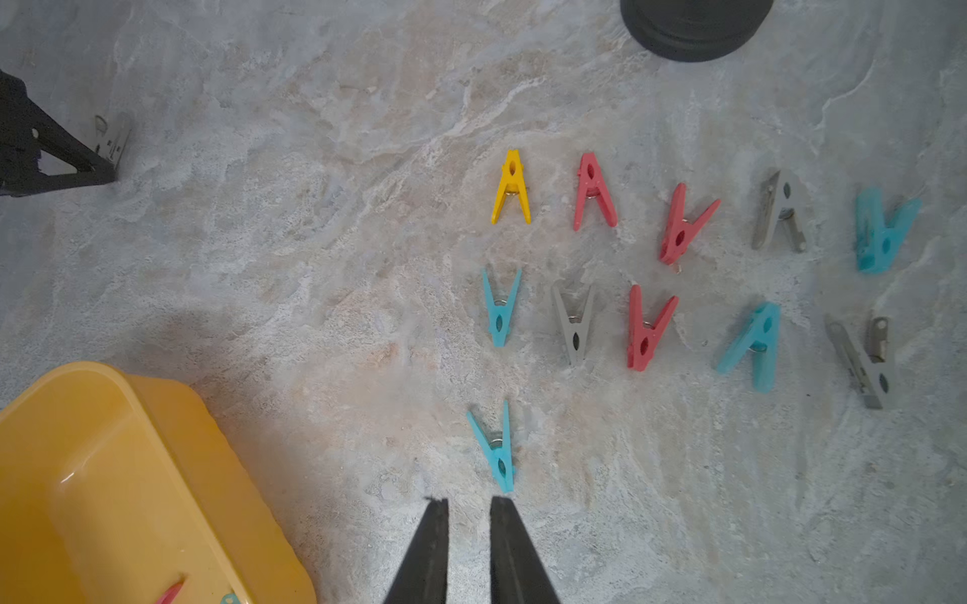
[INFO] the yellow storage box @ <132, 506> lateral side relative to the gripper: left
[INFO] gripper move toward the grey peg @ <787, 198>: right by 22 cm / up by 5 cm / forward by 19 cm
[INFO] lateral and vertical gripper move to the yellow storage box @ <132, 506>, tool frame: left by 26 cm / down by 15 cm
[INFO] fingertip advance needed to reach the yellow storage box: 11 cm
